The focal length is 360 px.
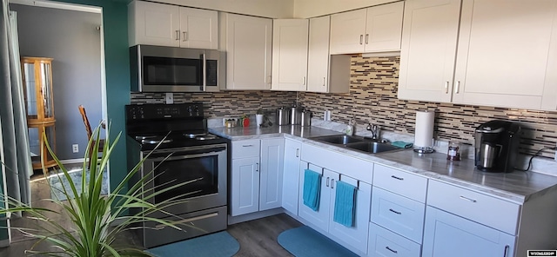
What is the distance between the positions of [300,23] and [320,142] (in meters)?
1.29

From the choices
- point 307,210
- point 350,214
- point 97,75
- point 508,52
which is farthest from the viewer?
point 97,75

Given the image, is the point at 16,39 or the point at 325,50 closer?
the point at 325,50

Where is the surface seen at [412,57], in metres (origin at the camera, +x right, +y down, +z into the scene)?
(1.00, -0.53, 2.67)

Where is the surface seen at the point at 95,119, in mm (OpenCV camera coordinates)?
(-2935, -146, 5719)

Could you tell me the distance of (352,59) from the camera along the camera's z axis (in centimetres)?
353

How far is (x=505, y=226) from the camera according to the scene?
191 cm

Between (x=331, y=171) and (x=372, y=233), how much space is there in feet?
1.98

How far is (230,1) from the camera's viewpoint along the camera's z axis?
3.42 meters

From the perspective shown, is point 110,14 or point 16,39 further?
point 16,39

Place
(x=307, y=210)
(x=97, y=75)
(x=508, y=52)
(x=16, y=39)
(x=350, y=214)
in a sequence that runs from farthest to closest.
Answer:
(x=97, y=75)
(x=16, y=39)
(x=307, y=210)
(x=350, y=214)
(x=508, y=52)

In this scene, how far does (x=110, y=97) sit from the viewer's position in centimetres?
325

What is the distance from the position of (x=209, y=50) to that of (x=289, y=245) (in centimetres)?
191

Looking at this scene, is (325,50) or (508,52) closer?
(508,52)

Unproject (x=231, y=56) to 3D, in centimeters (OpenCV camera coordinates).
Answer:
(-46, -72, 353)

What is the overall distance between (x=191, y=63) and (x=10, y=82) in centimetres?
148

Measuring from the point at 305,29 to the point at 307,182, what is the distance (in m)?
1.54

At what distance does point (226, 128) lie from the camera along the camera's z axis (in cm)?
371

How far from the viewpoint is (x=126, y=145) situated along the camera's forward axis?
339cm

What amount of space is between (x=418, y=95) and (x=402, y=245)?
108 cm

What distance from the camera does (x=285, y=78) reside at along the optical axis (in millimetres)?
3746

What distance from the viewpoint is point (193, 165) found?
10.2ft

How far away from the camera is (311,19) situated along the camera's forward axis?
3580 millimetres
